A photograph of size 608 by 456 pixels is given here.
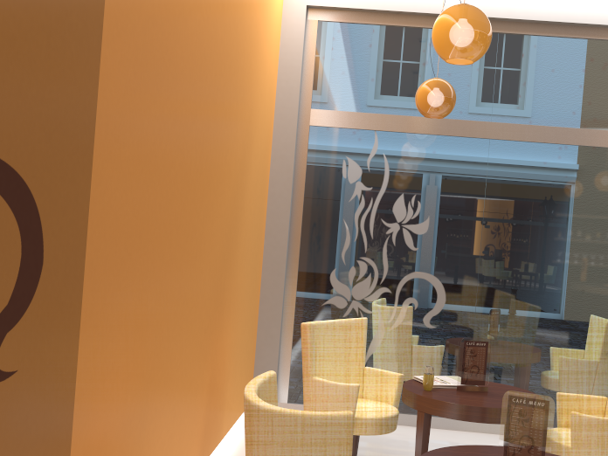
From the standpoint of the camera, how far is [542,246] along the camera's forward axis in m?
6.47

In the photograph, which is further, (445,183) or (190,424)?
(445,183)

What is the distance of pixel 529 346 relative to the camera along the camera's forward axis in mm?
6476

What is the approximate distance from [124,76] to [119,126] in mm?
185

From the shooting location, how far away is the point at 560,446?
450cm

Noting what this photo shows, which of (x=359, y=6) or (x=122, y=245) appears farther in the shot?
(x=359, y=6)

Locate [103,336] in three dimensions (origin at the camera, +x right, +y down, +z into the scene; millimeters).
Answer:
(-731, 398, 2856)

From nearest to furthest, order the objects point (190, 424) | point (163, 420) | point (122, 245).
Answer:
1. point (122, 245)
2. point (163, 420)
3. point (190, 424)

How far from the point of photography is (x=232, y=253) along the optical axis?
5241 millimetres

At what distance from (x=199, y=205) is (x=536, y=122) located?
3510 millimetres

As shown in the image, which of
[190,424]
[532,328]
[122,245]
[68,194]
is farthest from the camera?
[532,328]

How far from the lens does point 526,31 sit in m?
6.50

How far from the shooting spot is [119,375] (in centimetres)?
307

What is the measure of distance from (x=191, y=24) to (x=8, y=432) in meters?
2.22

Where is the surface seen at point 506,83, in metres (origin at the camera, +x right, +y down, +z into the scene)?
(1.71, -1.22, 6.52)

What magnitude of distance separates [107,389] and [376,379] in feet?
9.01

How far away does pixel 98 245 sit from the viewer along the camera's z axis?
8.97 ft

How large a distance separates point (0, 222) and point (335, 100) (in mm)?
4868

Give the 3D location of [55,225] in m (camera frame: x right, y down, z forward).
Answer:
(-0.75, -0.01, 2.37)

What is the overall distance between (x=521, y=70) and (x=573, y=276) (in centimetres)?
180

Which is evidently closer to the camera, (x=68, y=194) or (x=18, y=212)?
(x=18, y=212)

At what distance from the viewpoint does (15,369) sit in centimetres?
217

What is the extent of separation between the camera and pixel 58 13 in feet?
7.49
